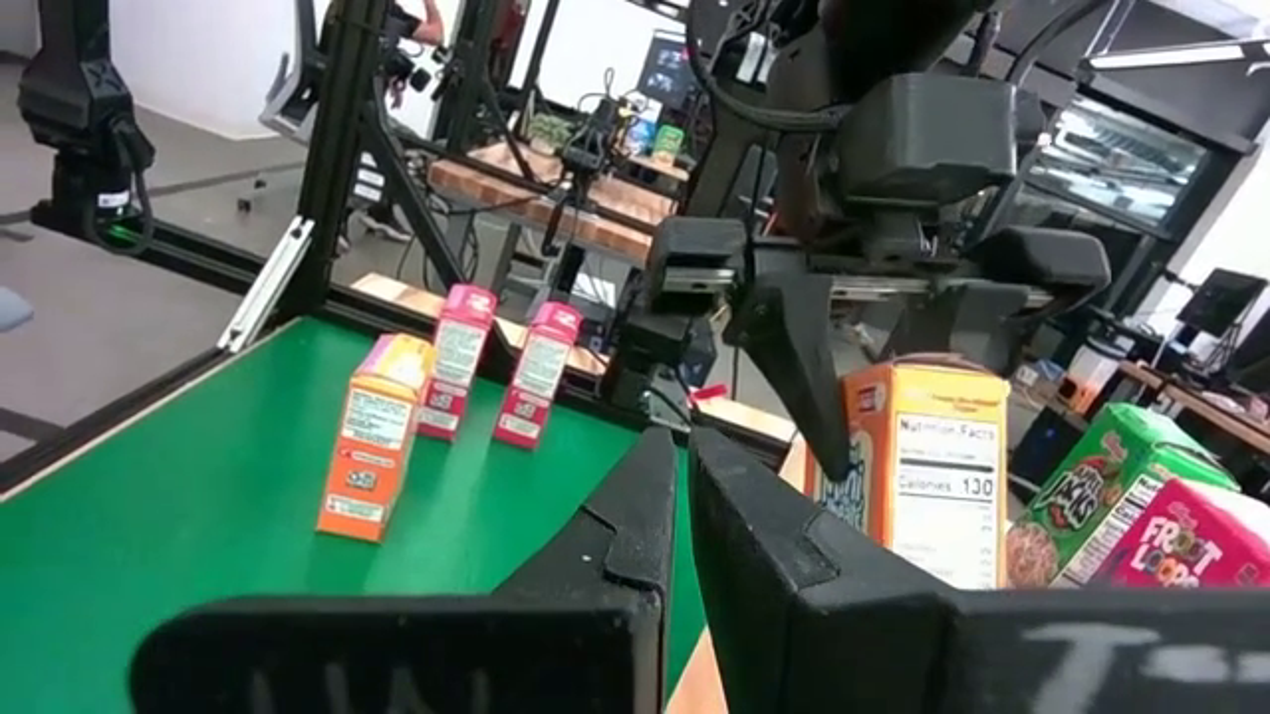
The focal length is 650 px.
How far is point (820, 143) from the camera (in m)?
0.26
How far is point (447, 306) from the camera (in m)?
0.54
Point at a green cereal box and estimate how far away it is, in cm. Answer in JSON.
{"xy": [1136, 453], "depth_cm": 32.3}
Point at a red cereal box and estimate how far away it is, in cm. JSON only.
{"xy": [465, 320], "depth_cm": 53.1}
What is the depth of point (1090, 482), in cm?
35.0
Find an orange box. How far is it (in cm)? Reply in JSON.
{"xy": [389, 377], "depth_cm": 39.5}
